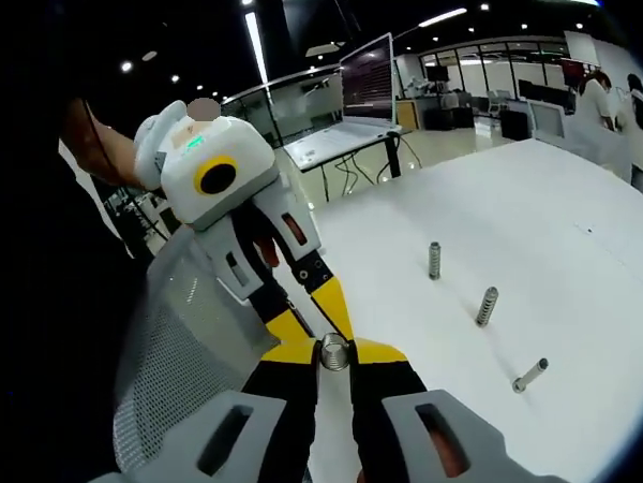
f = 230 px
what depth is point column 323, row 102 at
194.3 in
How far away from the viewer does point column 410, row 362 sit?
8.1 in
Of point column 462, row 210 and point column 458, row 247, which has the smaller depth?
point column 458, row 247
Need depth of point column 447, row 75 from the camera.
130.7 in
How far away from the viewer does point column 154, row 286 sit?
8.6 in
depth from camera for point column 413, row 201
18.6 in
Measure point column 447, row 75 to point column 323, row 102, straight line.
121.7 in
